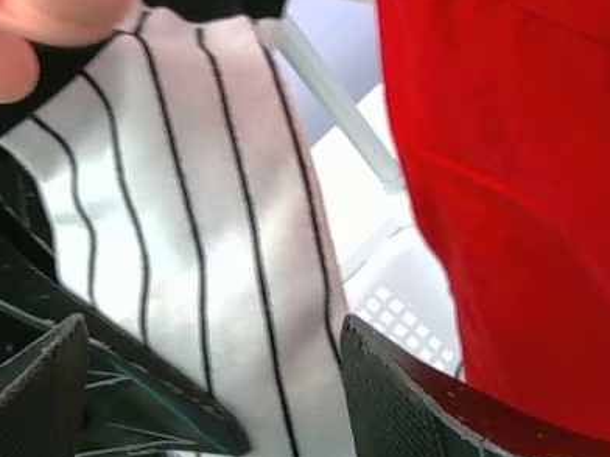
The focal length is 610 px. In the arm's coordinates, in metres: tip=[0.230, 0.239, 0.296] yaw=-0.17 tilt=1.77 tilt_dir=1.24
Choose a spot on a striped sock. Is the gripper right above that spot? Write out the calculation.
Striped sock: pixel (193, 212)
Spot straight below the gripper: (213, 328)
Gap right in the picture ~ 0.014 m, ignoring height (the point only appears left of the landing spot because of the viewpoint)
Gap up in the picture ~ 0.009 m
Picture right, in the arm's axes = (cos(yaw), sin(yaw)) = (cos(-0.17), sin(-0.17)) = (0.986, -0.169)
Picture up, in the arm's axes = (-sin(yaw), cos(yaw)) = (0.169, 0.986)
Move = gap right * picture right + gap up * picture up = 0.014 * (0.986, -0.169) + 0.009 * (0.169, 0.986) = (0.015, 0.007) m
Goal = tip + move = (0.230, 0.239) + (0.015, 0.007) = (0.245, 0.246) m
Distance to move = sqrt(0.015**2 + 0.007**2) = 0.017 m
Lined up (within 0.02 m)? 0.017 < 0.02, so yes
